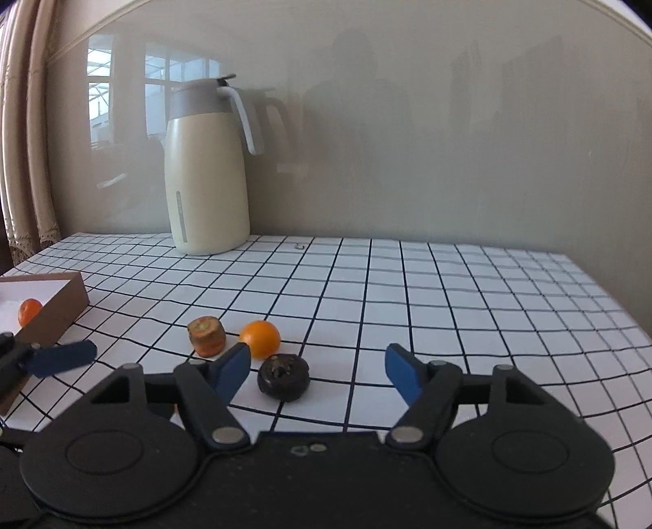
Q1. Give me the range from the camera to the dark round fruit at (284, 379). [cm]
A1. 20.1

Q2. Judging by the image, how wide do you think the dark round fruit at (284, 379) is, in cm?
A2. 3.7

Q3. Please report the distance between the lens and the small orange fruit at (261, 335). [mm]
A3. 238

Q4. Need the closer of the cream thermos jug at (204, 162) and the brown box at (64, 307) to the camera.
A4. brown box

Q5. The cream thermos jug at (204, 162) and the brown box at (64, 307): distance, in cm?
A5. 27.9

